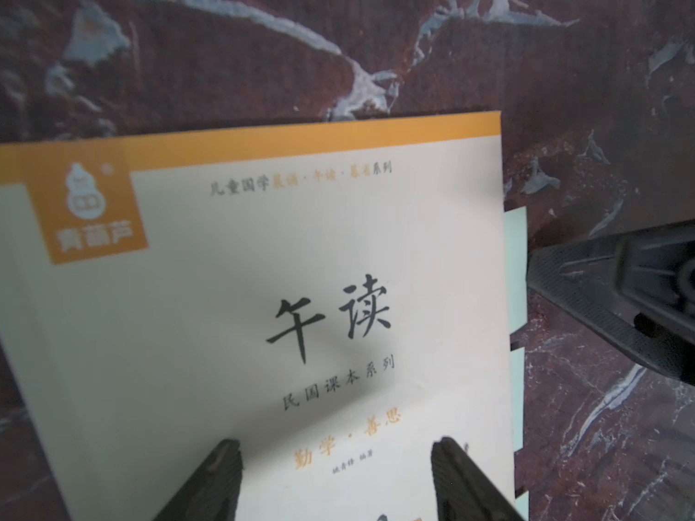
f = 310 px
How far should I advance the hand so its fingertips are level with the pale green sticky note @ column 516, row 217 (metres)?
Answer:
0.070 m.
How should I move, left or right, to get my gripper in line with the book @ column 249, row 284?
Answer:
Left.
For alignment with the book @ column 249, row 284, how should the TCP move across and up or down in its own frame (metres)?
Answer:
Left: 0.026 m, then up: 0.044 m.
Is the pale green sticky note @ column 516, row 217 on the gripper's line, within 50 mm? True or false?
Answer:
False.
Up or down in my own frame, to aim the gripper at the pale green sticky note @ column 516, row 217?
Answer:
Up.
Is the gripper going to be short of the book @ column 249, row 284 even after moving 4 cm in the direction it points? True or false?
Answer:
False.
